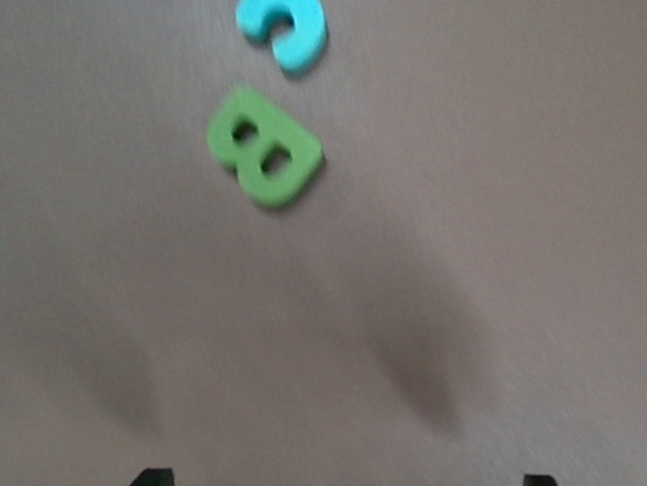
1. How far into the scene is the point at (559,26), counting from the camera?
7.0 in
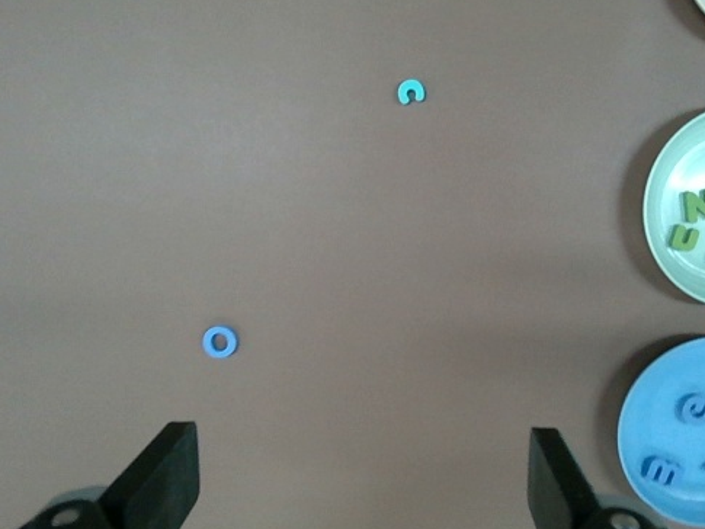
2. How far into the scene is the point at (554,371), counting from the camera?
22.2 in
